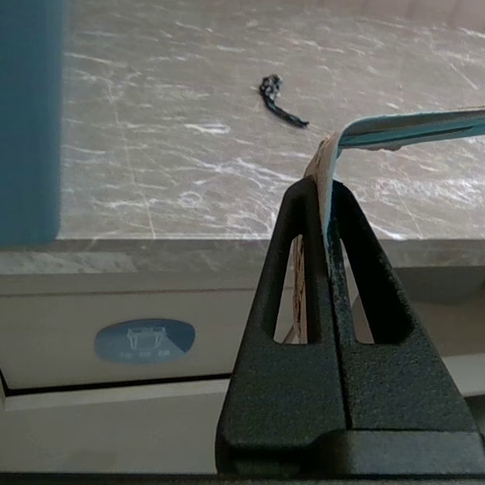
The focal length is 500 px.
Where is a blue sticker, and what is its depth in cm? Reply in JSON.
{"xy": [144, 340], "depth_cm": 51.9}
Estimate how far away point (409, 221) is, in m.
0.427
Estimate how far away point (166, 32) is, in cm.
59.2
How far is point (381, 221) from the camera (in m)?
0.418
